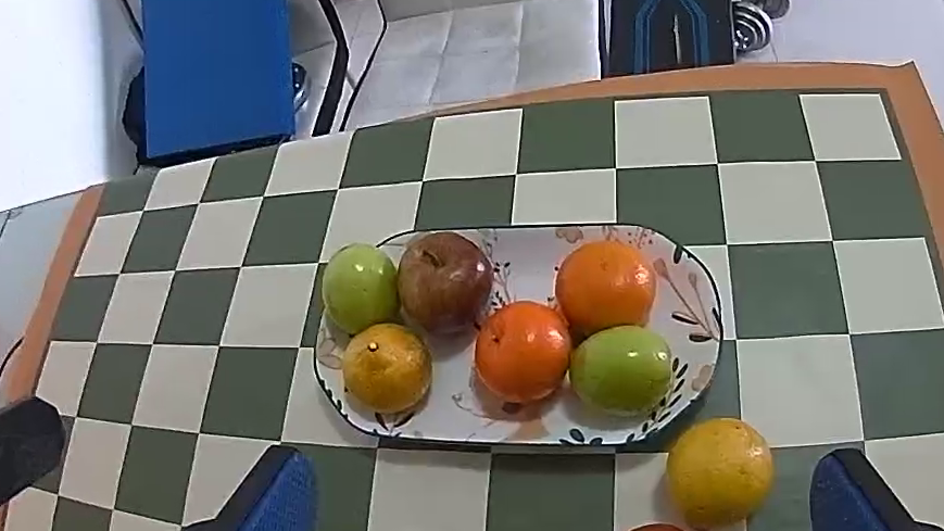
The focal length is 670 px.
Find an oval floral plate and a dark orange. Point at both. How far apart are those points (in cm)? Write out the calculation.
Oval floral plate: pixel (460, 412), depth ≈ 42.5 cm
Dark orange: pixel (526, 343), depth ≈ 39.2 cm
Difference in the image plane ≈ 6.7 cm
Depth difference = 42.5 − 39.2 = 3.3 cm
Total distance = √(difference in the image plane² + depth difference²) = √(6.7² + 3.3²) = 7.5 cm
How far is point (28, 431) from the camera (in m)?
0.115
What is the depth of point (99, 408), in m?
0.480
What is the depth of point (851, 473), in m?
0.098
